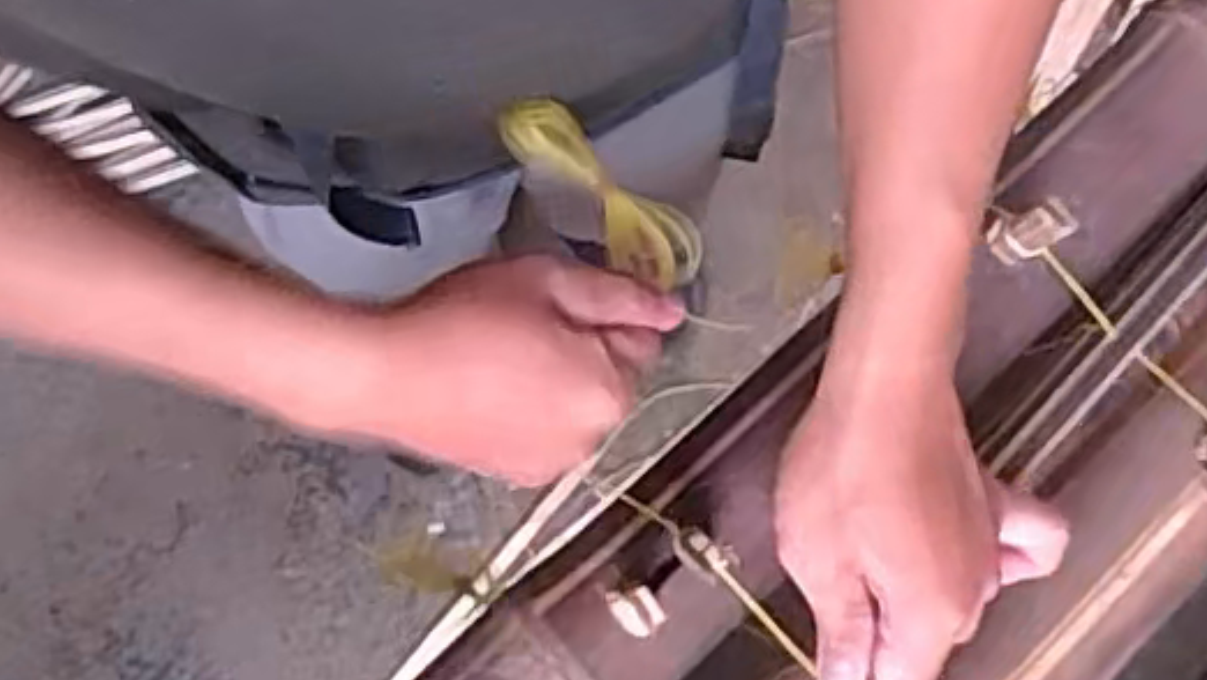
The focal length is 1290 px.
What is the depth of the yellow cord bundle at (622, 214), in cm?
54.7
